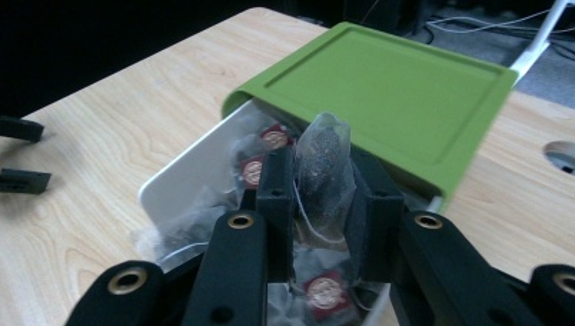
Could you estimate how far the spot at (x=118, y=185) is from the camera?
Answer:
12.7 inches
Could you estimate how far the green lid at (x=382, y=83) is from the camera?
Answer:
8.1 inches
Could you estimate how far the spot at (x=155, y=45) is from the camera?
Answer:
39.4 inches
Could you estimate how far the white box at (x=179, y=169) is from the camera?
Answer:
7.4 inches
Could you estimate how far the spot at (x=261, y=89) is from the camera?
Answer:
7.9 inches
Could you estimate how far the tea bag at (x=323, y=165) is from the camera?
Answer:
3.6 inches
